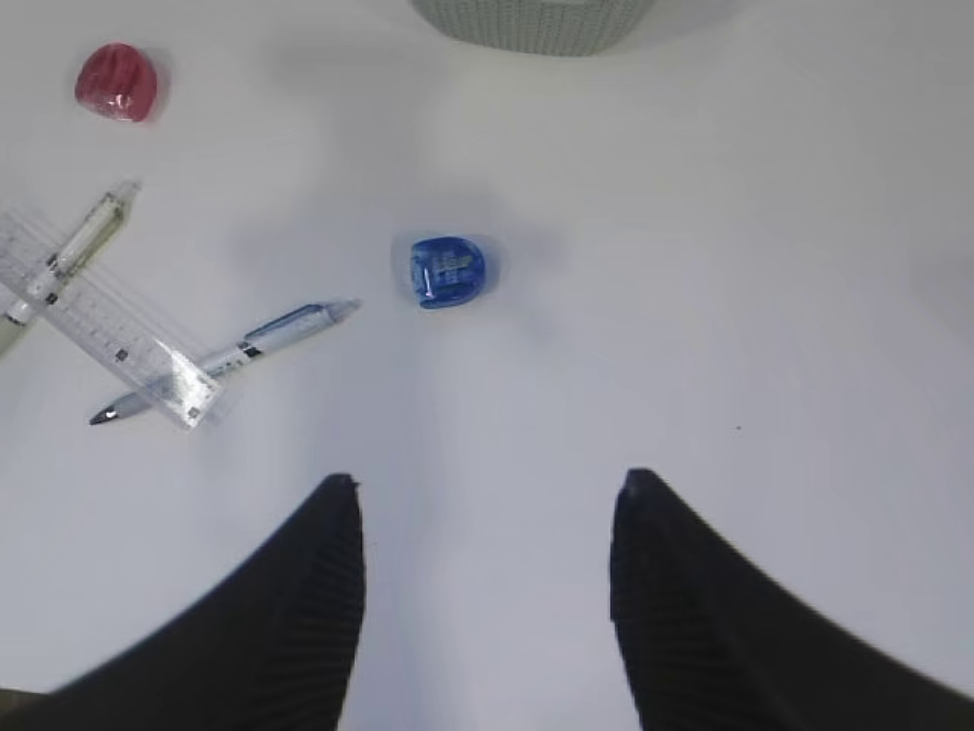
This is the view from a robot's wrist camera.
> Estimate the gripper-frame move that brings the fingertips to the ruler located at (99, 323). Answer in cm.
The hand-frame displacement from the fingertips to the ruler located at (99, 323) is 20.5 centimetres to the left, 9.1 centimetres down and 28.5 centimetres forward.
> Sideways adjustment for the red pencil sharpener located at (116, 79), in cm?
19.6 centimetres to the left.
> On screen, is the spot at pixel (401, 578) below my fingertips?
Yes.
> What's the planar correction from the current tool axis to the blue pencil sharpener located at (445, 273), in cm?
Move the gripper 1.5 centimetres to the left and 6.1 centimetres down.
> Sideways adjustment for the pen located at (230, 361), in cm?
13.0 centimetres to the left.
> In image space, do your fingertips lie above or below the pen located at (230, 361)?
In the picture, the fingertips are below the pen located at (230, 361).
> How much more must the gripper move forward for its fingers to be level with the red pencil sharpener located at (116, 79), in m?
0.344 metres in the pointing direction.
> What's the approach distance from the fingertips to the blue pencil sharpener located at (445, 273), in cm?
27.8 centimetres along the approach axis.
